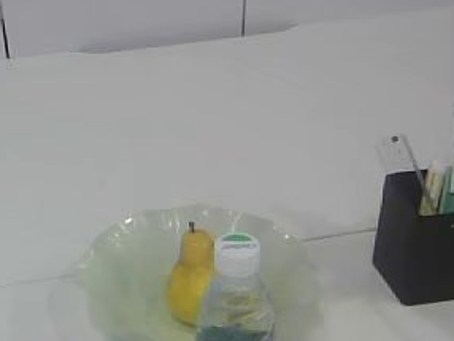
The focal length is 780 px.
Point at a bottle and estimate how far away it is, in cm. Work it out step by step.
Pixel: (235, 318)
Opposite edges: (197, 335), (273, 335)
Span in the image = 273 − 197 = 76 px
Actual span ≈ 5.4 cm
Depth = focal length × actual span ÷ span in the image = 780 × 5.4 ÷ 76 = 55.4 cm
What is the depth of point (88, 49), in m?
1.30
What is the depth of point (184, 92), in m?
1.15
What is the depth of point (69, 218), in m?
0.89
